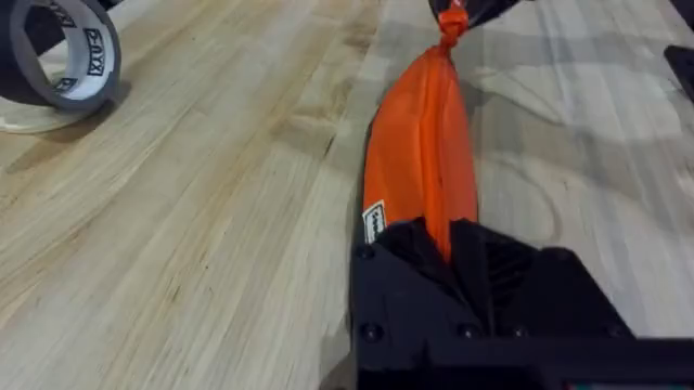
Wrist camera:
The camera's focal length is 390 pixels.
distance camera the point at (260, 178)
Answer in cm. About 32.0 cm
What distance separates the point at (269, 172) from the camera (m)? About 0.324 m
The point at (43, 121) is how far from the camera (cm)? About 33.0 cm
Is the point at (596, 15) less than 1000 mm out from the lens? Yes
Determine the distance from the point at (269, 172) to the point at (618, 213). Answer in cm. About 29.3 cm
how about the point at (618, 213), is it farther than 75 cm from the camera No
